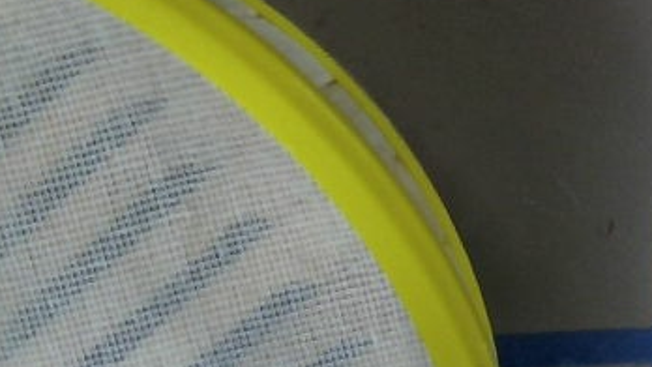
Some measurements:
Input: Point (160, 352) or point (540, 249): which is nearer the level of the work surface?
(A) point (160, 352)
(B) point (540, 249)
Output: B
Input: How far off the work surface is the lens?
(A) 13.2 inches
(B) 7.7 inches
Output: B
